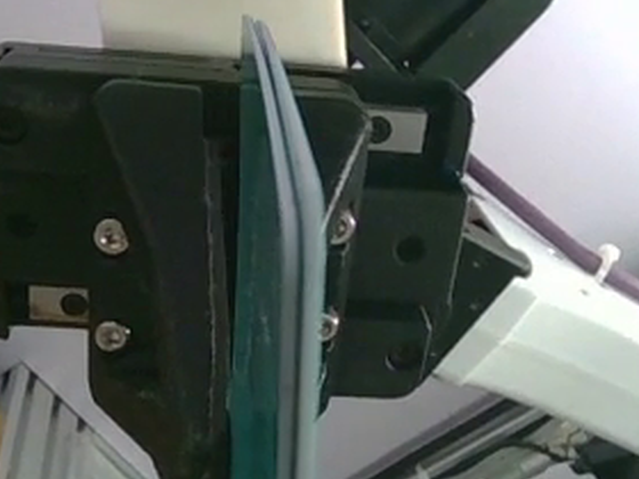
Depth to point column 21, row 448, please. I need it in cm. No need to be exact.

63 centimeters

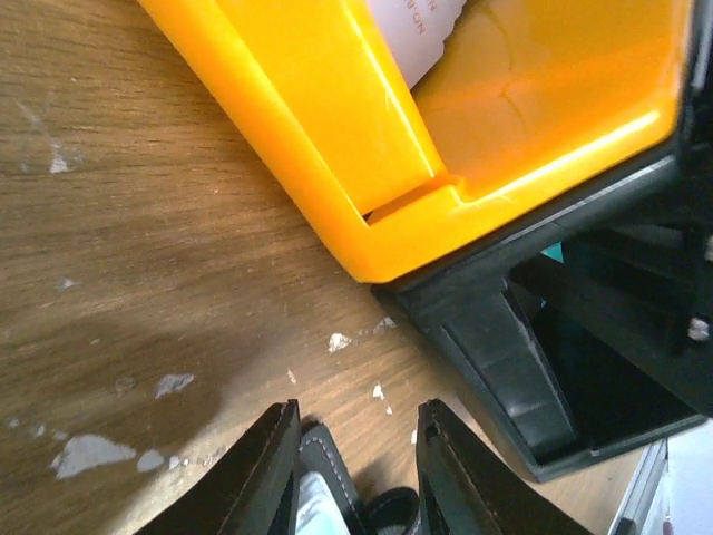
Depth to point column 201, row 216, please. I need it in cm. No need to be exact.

10 centimeters

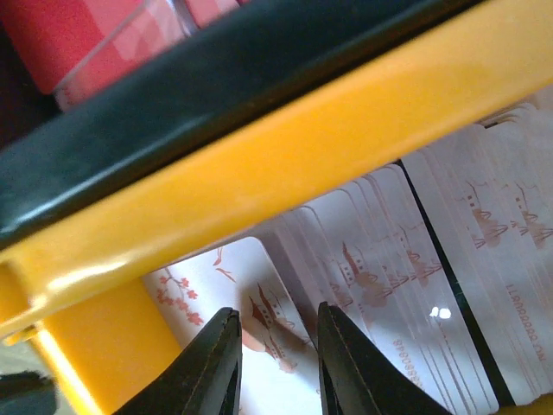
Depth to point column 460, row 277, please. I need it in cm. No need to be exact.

10 centimeters

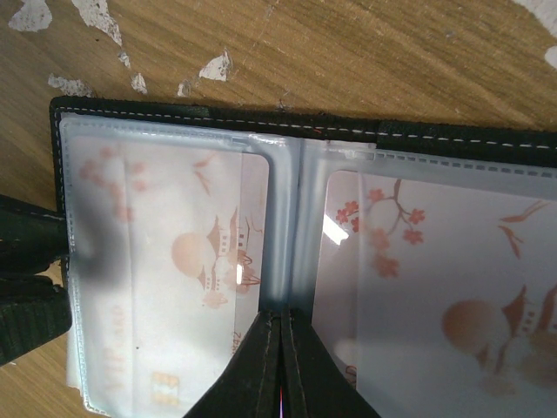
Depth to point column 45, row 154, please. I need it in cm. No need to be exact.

11 centimeters

